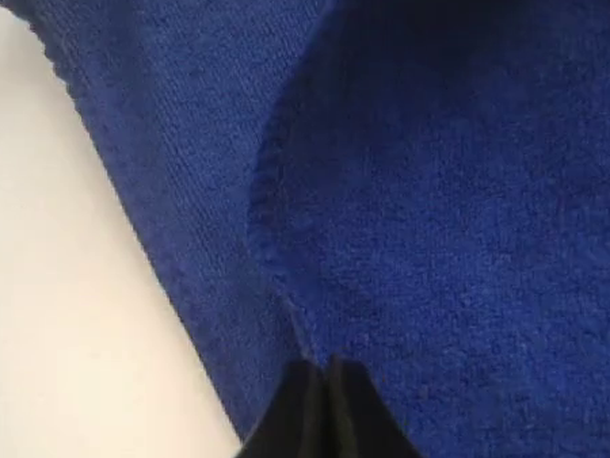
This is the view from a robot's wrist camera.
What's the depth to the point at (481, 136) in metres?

0.170 metres

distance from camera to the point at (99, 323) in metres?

0.177 metres

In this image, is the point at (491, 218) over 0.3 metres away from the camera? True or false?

false

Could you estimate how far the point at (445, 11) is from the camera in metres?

0.170 metres

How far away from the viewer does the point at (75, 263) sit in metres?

0.178 metres

